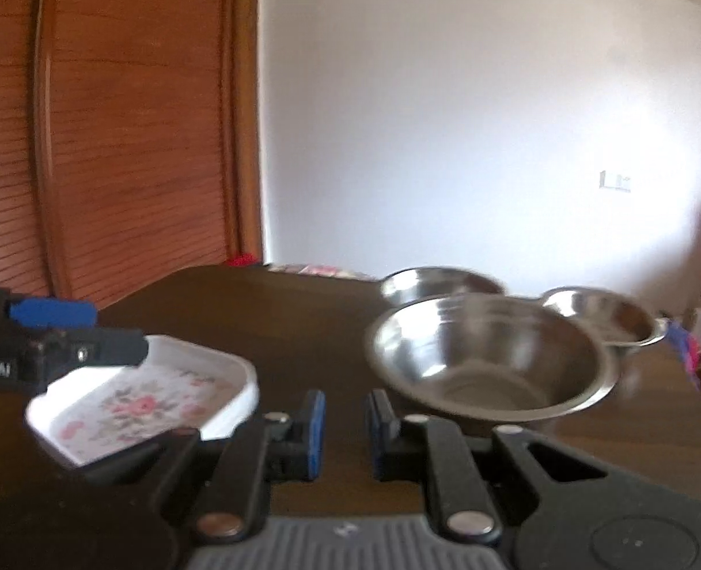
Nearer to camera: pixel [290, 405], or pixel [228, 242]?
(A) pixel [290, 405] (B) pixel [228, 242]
(A)
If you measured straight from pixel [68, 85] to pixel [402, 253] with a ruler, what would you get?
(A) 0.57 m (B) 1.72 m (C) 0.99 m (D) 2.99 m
(B)
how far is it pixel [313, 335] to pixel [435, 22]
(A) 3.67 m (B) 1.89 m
(B)
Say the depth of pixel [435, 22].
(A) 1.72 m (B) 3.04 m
(A)
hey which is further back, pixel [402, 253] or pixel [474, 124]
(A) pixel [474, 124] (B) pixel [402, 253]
(B)
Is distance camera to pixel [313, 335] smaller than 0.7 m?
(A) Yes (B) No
(A)
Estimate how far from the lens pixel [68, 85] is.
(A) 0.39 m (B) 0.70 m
(B)
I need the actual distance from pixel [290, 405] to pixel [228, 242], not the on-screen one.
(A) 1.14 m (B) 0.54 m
(A)
